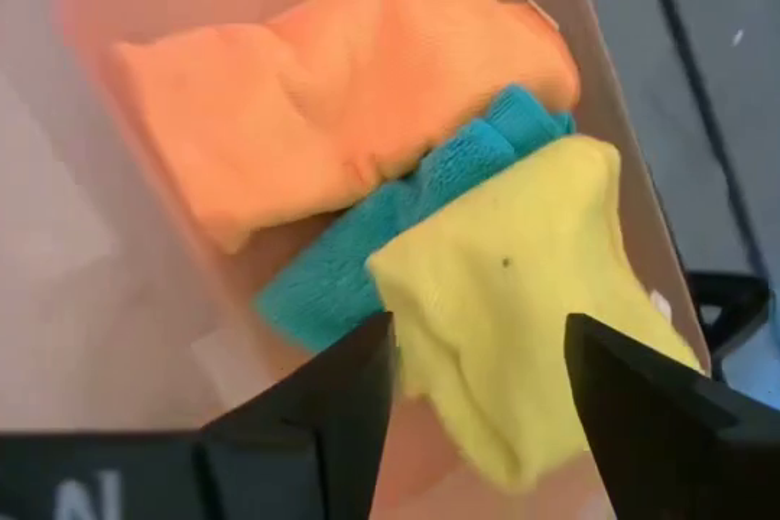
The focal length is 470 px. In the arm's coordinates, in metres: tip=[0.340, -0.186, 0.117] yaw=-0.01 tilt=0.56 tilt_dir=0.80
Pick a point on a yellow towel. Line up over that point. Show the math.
Yellow towel: at (510, 262)
Where the gripper would land: (424, 324)
Error right in the picture ≈ 0.026 m
Error up in the picture ≈ 0.019 m
Picture right, in the arm's axes = (cos(yaw), sin(yaw)) = (cos(-0.01), sin(-0.01)) = (1.000, -0.010)
Picture up, in the arm's axes = (-sin(yaw), cos(yaw)) = (0.010, 1.000)
Move = error right × picture right + error up × picture up = 0.026 × (1.000, -0.010) + 0.019 × (0.010, 1.000) = (0.026, 0.019) m
Goal = tip + move = (0.340, -0.186) + (0.026, 0.019) = (0.366, -0.167) m
Length of the move = √(0.026² + 0.019²) = 0.032 m
Lined up before the move (within 0.02 m)? 0.032 ≥ 0.02, so no
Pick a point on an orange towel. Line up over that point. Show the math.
Orange towel: at (298, 106)
Where the gripper would land: (424, 324)
Error right in the picture ≈ -0.035 m
Error up in the picture ≈ 0.078 m
Picture right, in the arm's axes = (cos(yaw), sin(yaw)) = (cos(-0.01), sin(-0.01)) = (1.000, -0.010)
Picture up, in the arm's axes = (-sin(yaw), cos(yaw)) = (0.010, 1.000)
Move = error right × picture right + error up × picture up = -0.035 × (1.000, -0.010) + 0.078 × (0.010, 1.000) = (-0.034, 0.078) m
Goal = tip + move = (0.340, -0.186) + (-0.034, 0.078) = (0.306, -0.108) m
Length of the move = √((-0.034)² + 0.078²) = 0.085 m
Lined up before the move (within 0.02 m)? 0.085 ≥ 0.02, so no
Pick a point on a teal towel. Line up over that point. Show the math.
Teal towel: at (318, 298)
Where the gripper would land: (424, 324)
Error right in the picture ≈ -0.026 m
Error up in the picture ≈ 0.006 m
Picture right, in the arm's axes = (cos(yaw), sin(yaw)) = (cos(-0.01), sin(-0.01)) = (1.000, -0.010)
Picture up, in the arm's axes = (-sin(yaw), cos(yaw)) = (0.010, 1.000)
Move = error right × picture right + error up × picture up = -0.026 × (1.000, -0.010) + 0.006 × (0.010, 1.000) = (-0.026, 0.006) m
Goal = tip + move = (0.340, -0.186) + (-0.026, 0.006) = (0.314, -0.180) m
Length of the move = √((-0.026)² + 0.006²) = 0.027 m
Lined up before the move (within 0.02 m)? 0.027 ≥ 0.02, so no
